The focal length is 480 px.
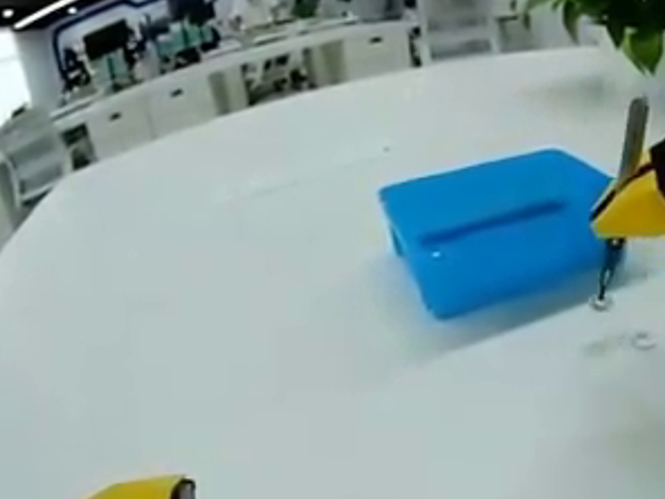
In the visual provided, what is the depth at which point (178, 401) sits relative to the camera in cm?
29.6

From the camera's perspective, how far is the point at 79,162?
2.655m

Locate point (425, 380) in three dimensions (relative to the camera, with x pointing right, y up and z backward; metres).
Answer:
(0.051, -0.075, -0.260)

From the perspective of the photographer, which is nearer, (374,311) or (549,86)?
(374,311)

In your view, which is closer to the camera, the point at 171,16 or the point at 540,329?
the point at 540,329

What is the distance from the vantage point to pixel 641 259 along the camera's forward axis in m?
0.297

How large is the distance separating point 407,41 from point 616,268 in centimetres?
259.9

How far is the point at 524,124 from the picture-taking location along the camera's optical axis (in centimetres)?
59.8

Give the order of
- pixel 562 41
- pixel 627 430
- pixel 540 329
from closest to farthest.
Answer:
pixel 627 430
pixel 540 329
pixel 562 41

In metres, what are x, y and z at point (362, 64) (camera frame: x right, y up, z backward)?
(0.137, 1.070, -2.612)

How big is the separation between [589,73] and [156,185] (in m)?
0.846

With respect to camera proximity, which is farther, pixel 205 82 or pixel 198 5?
pixel 198 5

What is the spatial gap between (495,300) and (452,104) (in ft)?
1.743

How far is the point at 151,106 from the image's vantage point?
2.493m

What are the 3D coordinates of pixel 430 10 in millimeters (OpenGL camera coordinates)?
(528, 1471, -2609)

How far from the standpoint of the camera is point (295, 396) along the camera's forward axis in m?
0.276

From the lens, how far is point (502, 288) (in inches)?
11.53

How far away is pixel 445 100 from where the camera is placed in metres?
0.781

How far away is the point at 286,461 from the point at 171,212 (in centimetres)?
43.6

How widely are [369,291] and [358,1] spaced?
130.70 inches

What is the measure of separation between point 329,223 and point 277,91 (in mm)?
4284

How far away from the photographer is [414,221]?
37.8cm

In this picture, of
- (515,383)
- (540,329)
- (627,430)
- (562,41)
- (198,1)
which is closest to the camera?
(627,430)
